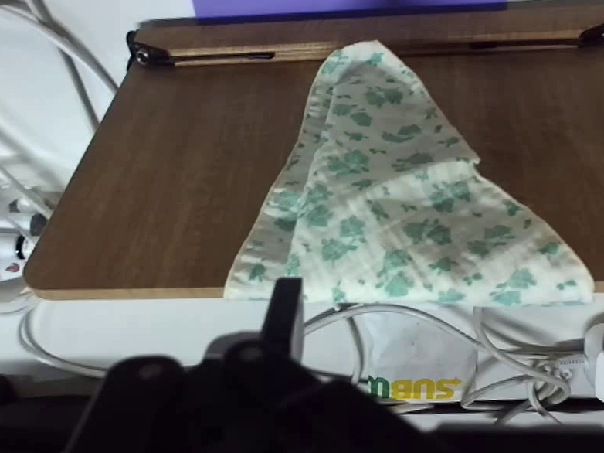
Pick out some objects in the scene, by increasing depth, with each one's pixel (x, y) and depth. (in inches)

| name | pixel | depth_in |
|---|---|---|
| green floral cloth | [377, 197] | 12.2 |
| white cable | [469, 400] | 23.9 |
| white cable | [27, 340] | 25.1 |

